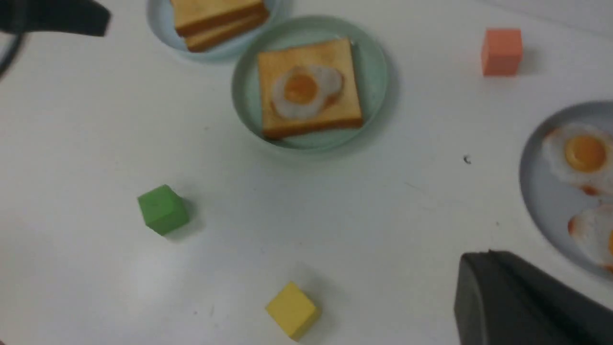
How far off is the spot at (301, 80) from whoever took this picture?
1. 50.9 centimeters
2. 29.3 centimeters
1.
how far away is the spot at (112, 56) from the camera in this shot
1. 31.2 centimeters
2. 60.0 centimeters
2.
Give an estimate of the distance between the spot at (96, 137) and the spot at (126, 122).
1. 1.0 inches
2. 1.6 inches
2.
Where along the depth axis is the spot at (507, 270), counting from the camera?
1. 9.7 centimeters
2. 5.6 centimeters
1.
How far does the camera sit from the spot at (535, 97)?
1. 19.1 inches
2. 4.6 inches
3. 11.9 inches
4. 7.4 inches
1.
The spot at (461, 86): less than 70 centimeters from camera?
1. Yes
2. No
1.
